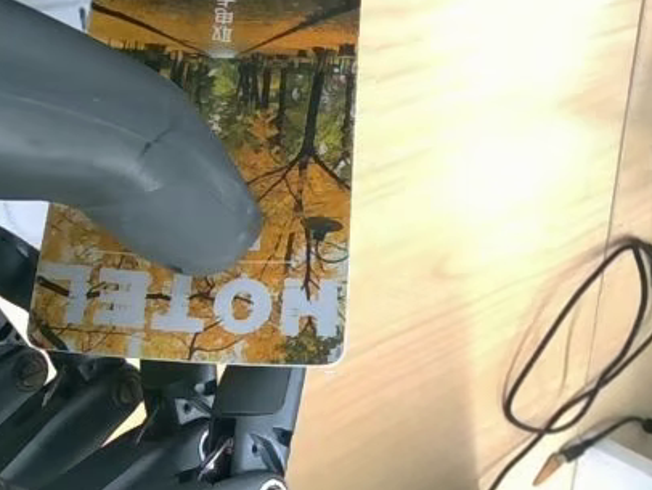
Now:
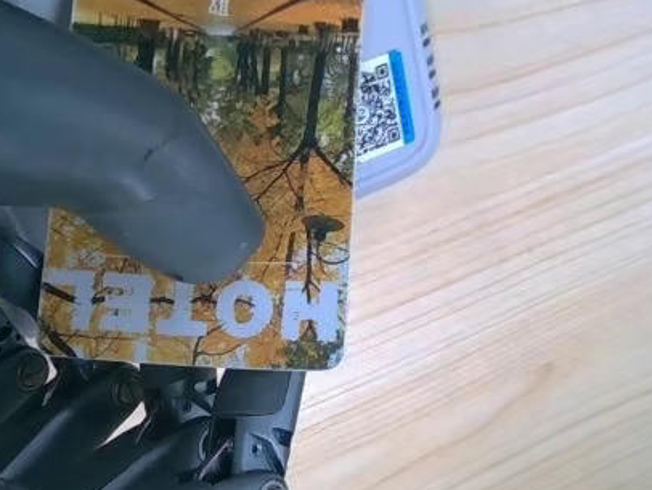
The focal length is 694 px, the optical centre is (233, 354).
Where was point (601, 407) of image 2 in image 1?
[370, 342]
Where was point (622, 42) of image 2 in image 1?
[372, 80]
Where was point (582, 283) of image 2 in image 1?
[353, 248]
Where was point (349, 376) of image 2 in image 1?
hidden
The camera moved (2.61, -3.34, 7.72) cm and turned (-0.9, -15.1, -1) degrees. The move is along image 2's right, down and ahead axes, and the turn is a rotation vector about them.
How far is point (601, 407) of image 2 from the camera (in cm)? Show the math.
Match in image 1: (370, 342)
Lens distortion: small
With the camera's turn undone = (370, 342) rotated by (0.9, 15.1, 1) degrees = (576, 334)
Disparity in y = 334 - 407 = -73 px
Pixels from centre = 334 - 354 = -20 px
Depth = (focal length * move down - pixels from centre * move ahead) / disparity = (694 * (-3.34) - (-20) * 7.72) / (-73) = (-2317.96 - (-154.4)) / (-73) = -2163.56 / (-73) = 29.6 cm
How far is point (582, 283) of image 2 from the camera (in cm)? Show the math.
Match in image 1: (353, 248)
Lens distortion: small
With the camera's turn undone = (353, 248) rotated by (0.9, 15.1, 1) degrees = (558, 231)
Disparity in y = 231 - 283 = -52 px
Pixels from centre = 231 - 354 = -123 px
Depth = (focal length * move down - pixels from centre * move ahead) / disparity = (694 * (-3.34) - (-123) * 7.72) / (-52) = (-2317.96 - (-949.56)) / (-52) = -1368.4 / (-52) = 26.3 cm
